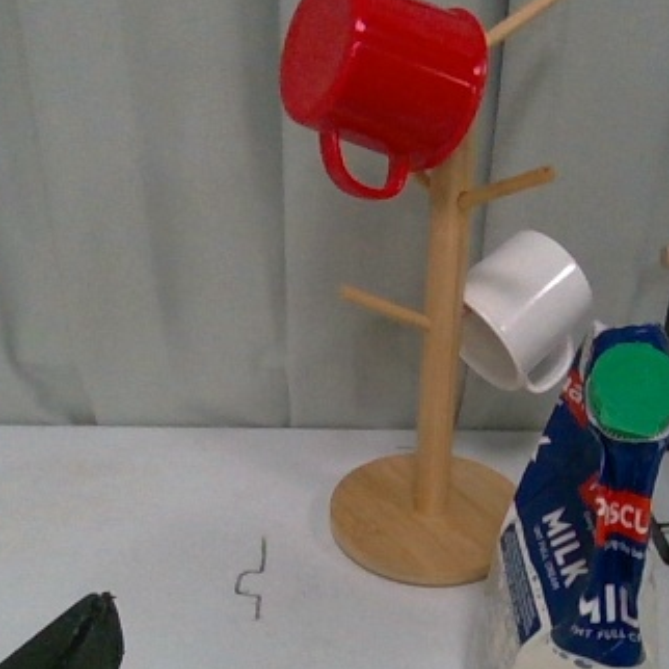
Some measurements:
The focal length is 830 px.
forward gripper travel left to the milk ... 16.2 cm
